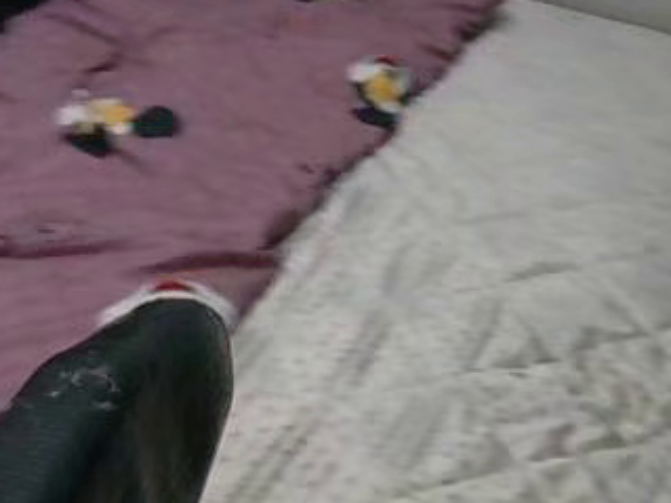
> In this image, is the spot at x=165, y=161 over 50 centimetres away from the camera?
yes
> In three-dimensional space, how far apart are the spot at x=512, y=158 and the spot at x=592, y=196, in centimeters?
Roughly 10.1 centimetres.
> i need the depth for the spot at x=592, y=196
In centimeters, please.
Its depth is about 86.0 centimetres.
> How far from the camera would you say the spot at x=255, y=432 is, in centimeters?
That's 57.7 centimetres.
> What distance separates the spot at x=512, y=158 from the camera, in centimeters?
The depth is 91.5 centimetres.
